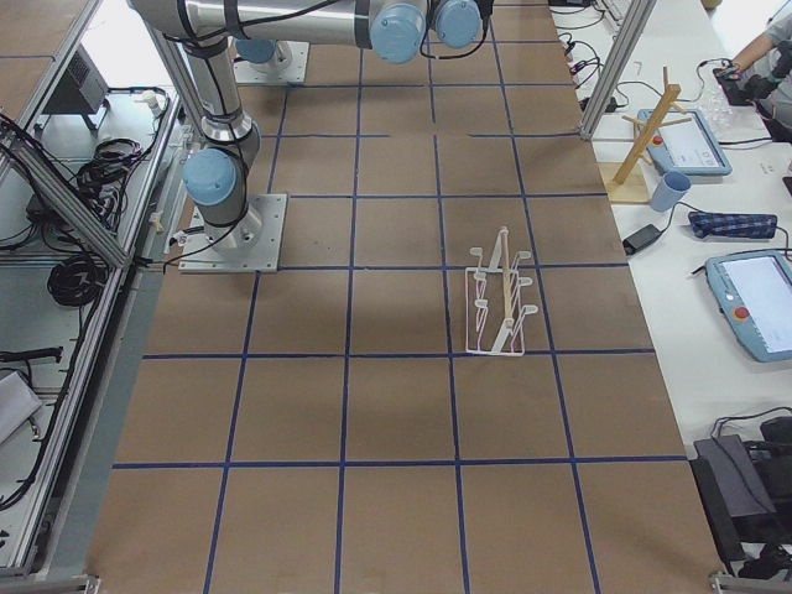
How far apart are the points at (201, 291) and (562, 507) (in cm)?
95.6
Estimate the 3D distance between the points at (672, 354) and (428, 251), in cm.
66.2
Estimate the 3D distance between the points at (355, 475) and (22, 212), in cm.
211.8
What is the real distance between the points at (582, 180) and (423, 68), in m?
0.677
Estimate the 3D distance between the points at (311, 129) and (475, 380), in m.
0.935
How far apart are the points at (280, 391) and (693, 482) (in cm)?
87.9
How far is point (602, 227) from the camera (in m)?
1.239
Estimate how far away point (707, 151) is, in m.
1.445
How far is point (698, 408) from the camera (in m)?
1.073
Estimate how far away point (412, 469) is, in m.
0.939
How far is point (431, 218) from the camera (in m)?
1.262
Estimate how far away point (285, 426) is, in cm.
98.5
